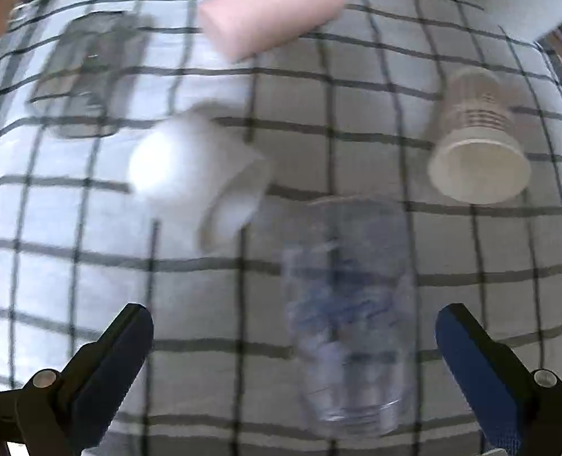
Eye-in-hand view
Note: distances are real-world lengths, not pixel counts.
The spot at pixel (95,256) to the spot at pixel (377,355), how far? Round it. 7 in
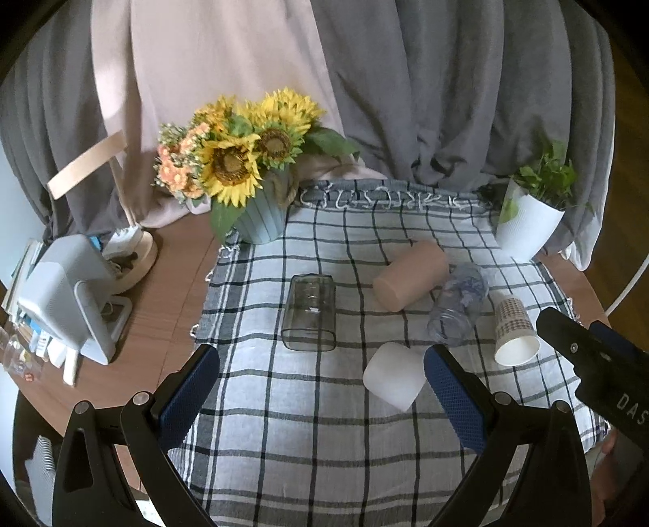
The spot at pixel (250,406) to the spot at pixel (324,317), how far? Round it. 6 in
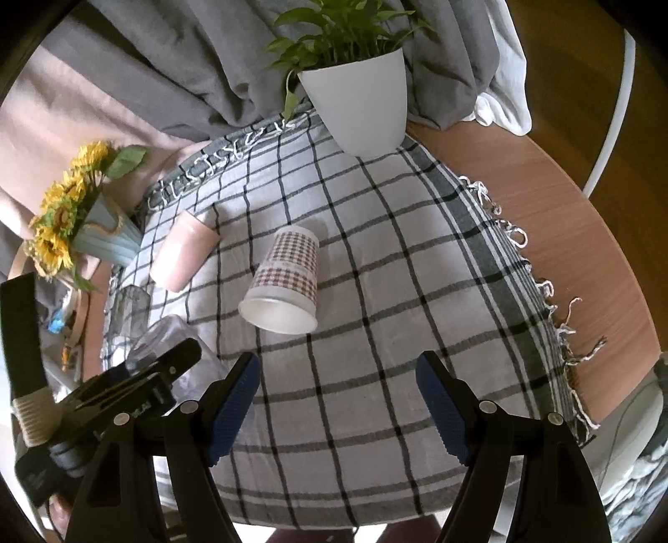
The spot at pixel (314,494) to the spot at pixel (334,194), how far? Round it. 14 in
